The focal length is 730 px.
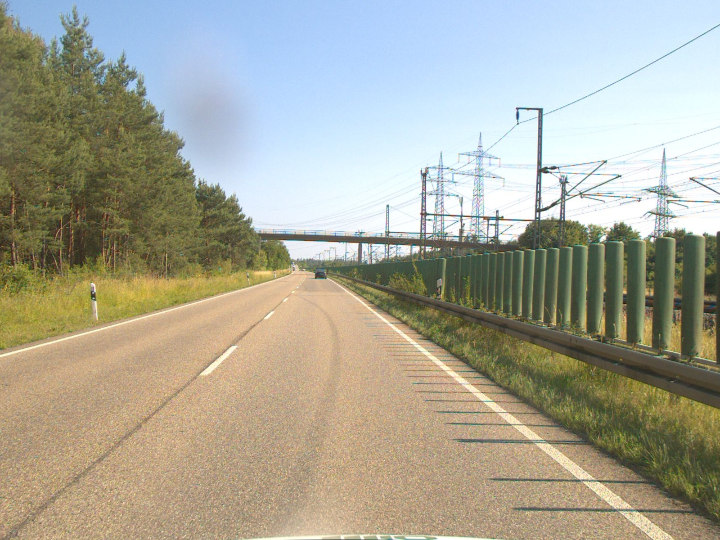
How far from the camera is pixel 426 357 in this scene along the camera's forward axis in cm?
1310

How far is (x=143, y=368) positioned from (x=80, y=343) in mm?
4288

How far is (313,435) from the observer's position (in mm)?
6744

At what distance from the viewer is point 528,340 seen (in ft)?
40.5

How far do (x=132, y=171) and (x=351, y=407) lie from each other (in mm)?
39322

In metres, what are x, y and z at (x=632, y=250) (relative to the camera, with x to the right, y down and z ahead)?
(3.31, -0.22, 8.93)

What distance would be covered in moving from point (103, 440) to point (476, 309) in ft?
35.7

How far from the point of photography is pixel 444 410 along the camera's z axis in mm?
8083

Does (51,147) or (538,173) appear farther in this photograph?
(538,173)

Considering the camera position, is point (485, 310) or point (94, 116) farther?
point (94, 116)

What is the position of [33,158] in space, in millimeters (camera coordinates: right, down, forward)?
(-12725, -4147, 27925)

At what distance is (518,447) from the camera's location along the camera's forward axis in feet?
21.3

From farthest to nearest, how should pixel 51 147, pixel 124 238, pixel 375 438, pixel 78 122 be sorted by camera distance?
pixel 124 238, pixel 78 122, pixel 51 147, pixel 375 438

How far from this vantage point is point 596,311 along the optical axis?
10142mm

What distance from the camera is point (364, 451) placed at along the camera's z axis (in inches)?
244

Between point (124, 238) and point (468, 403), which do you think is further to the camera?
point (124, 238)

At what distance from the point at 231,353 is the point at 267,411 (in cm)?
544

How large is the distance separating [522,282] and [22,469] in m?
10.5

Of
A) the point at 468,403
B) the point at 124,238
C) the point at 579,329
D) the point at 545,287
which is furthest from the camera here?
the point at 124,238

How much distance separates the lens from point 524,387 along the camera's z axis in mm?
9351

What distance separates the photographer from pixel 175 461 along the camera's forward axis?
5.82m

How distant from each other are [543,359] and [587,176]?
34.0m

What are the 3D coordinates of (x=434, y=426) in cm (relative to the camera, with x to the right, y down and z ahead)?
(74, 149, 728)
